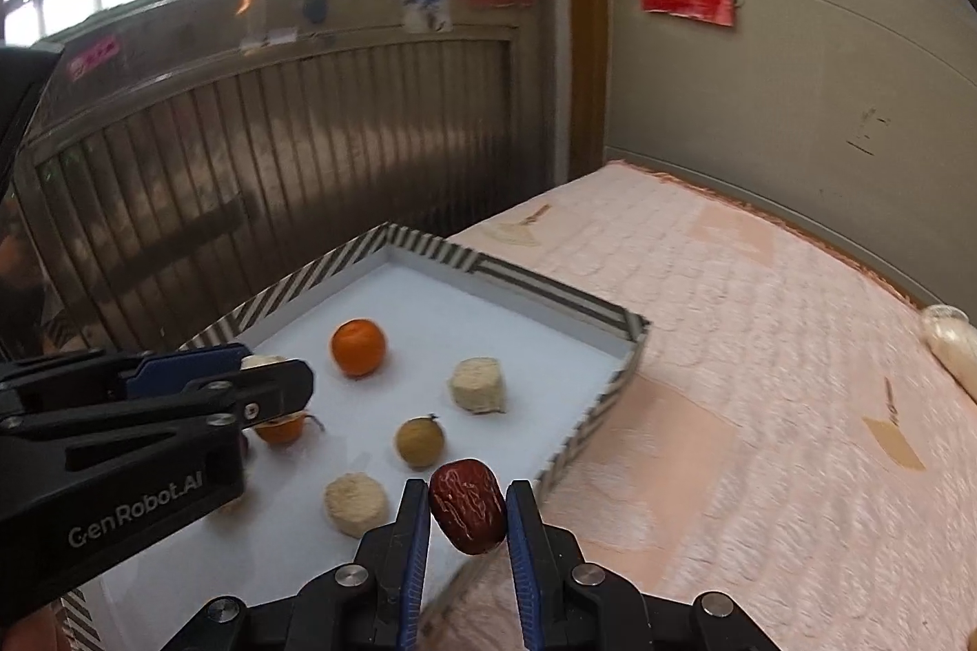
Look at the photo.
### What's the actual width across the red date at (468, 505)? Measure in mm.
around 20 millimeters

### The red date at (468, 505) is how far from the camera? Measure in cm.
around 11.2 centimeters

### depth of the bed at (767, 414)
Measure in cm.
around 21.4 centimeters

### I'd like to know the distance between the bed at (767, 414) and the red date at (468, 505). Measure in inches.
around 8.5 inches

